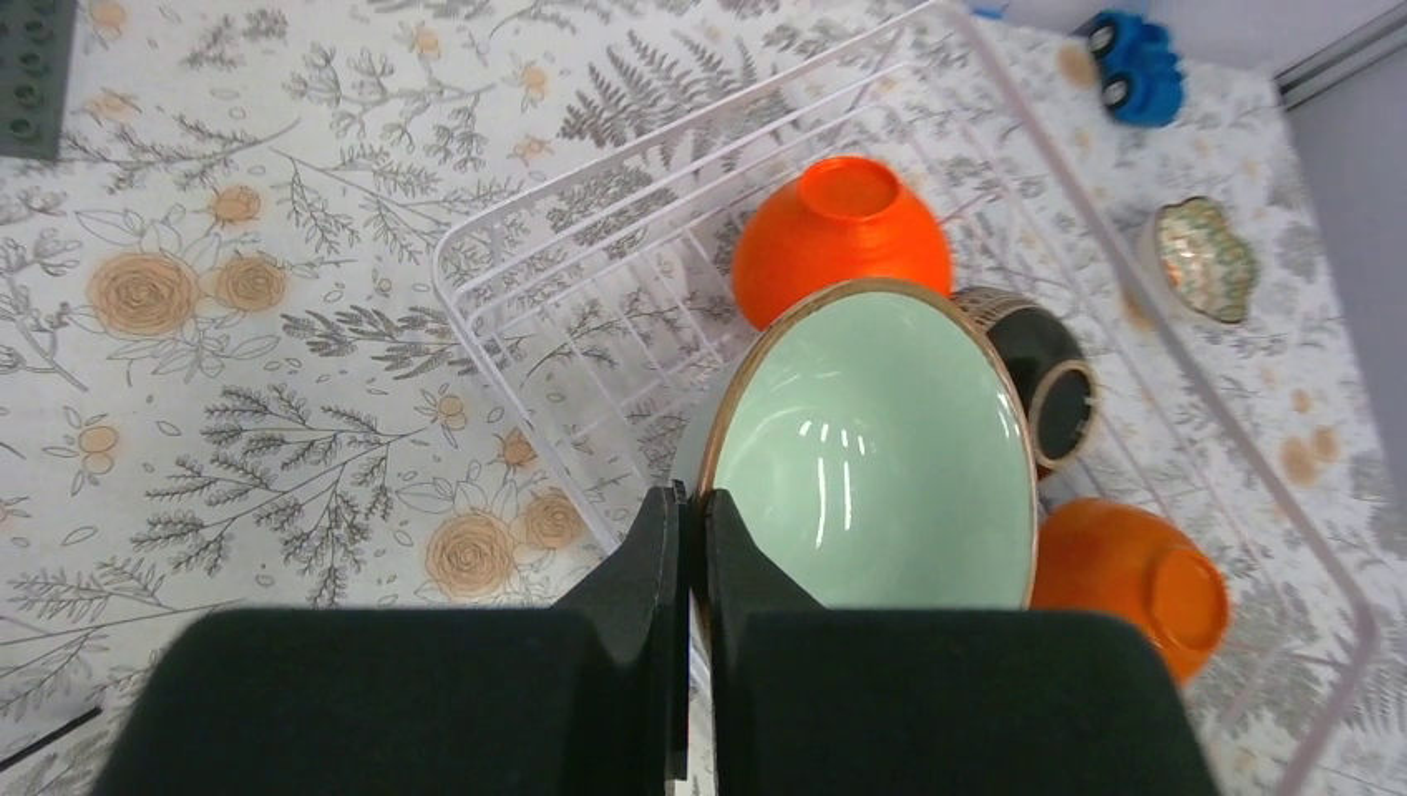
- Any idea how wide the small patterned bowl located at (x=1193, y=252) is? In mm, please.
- I'd estimate 59 mm.
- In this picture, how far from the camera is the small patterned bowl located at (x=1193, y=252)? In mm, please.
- 543 mm, roughly.
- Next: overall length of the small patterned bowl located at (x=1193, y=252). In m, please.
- Roughly 0.093 m at its longest.
